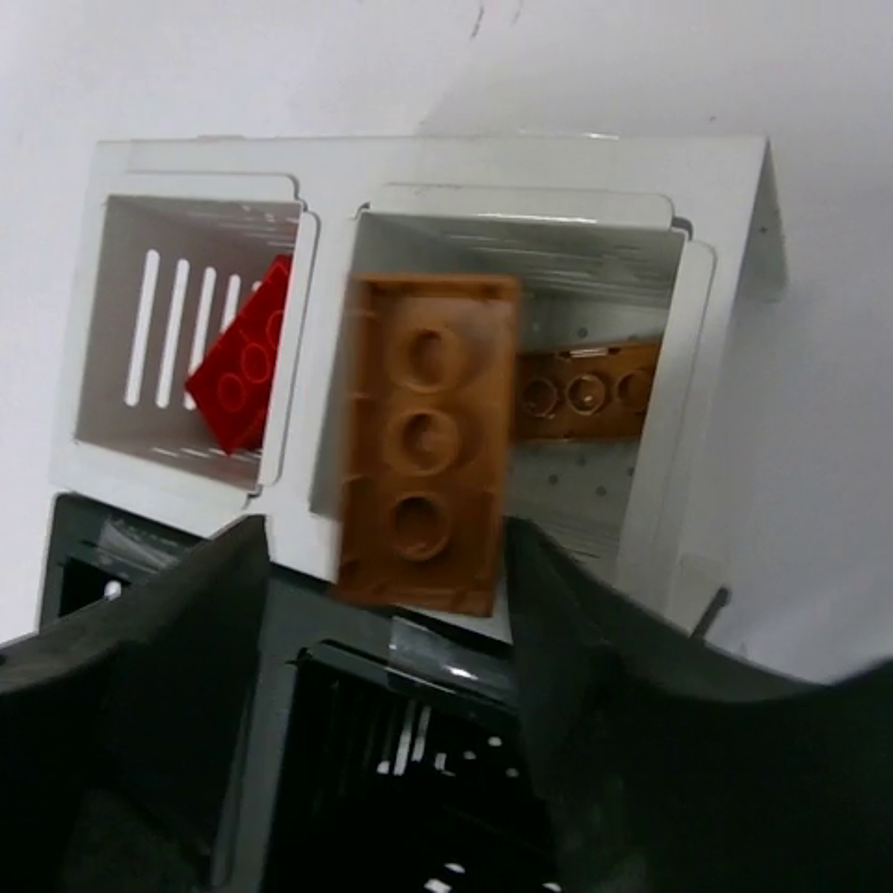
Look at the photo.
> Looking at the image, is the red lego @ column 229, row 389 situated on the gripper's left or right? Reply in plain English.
Pretty sure it's left.
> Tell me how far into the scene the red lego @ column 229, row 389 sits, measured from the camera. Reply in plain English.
Estimated at 0.245 metres.
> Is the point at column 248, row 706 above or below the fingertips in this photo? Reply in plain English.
The point at column 248, row 706 appears below the fingertips in the photo.
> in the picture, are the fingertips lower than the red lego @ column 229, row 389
Yes.
